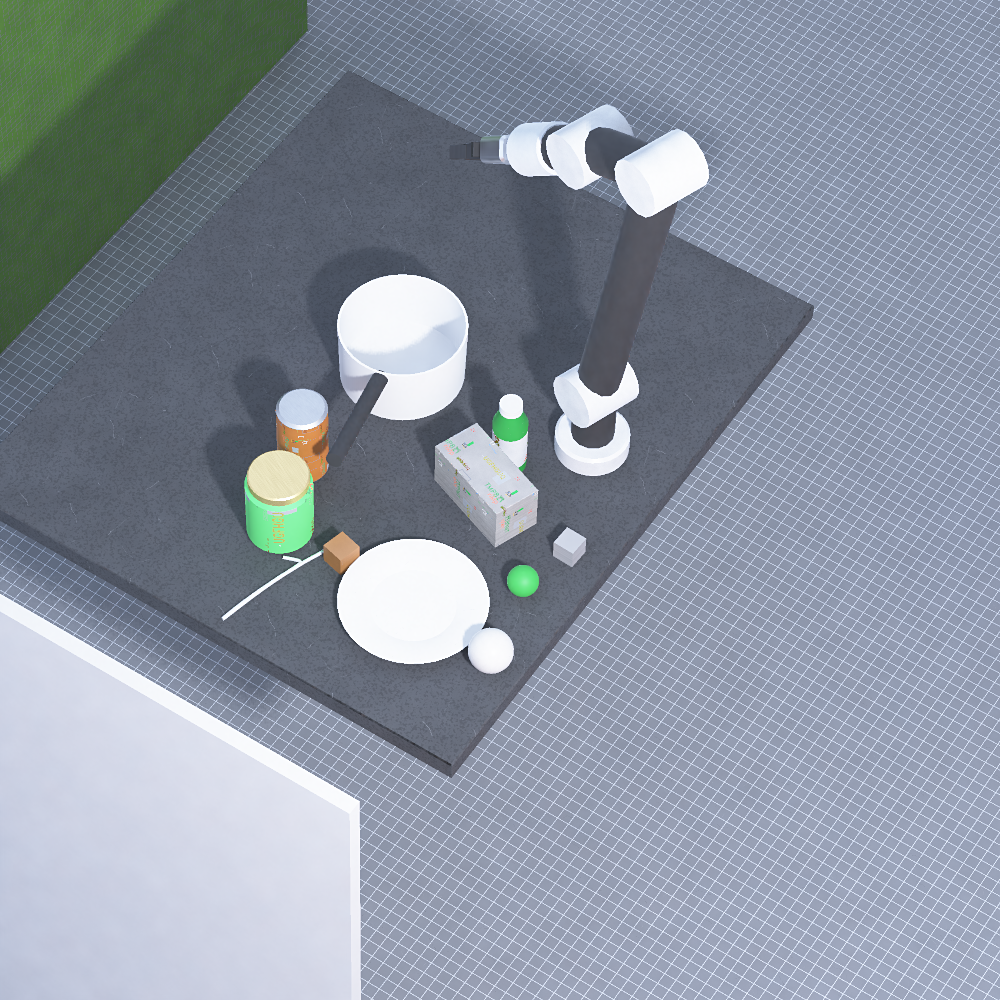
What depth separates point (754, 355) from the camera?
16.262 ft

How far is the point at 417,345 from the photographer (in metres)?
4.946

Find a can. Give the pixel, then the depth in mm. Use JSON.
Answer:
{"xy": [304, 428], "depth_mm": 4715}

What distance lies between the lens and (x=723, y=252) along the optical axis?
20.224 feet

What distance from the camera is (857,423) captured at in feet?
19.555

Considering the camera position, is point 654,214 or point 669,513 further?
point 669,513

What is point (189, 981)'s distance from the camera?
4873 millimetres

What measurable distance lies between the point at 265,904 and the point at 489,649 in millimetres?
414

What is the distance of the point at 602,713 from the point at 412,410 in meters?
0.916

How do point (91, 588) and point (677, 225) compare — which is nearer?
point (91, 588)

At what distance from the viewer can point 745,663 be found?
568.1 centimetres

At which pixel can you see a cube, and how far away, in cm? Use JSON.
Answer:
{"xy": [341, 552], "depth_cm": 470.9}

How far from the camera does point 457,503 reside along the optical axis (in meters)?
4.793

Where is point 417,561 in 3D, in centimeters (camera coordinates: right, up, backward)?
(-10.4, -7.8, -473.3)

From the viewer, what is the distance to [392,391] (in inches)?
190.03

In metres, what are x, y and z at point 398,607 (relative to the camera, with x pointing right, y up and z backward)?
(-0.127, -0.135, -4.696)

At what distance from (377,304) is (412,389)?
164mm

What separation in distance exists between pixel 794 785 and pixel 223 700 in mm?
862

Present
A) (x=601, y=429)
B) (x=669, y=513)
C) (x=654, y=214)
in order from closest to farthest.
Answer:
(x=654, y=214)
(x=601, y=429)
(x=669, y=513)
